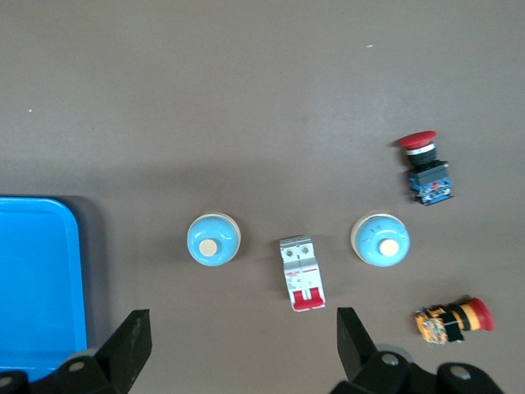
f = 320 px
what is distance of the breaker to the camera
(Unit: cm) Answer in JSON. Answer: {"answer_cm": 33.0}
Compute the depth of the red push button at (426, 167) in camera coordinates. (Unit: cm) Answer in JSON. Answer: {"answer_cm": 35.0}
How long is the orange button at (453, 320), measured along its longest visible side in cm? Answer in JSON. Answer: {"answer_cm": 8.1}
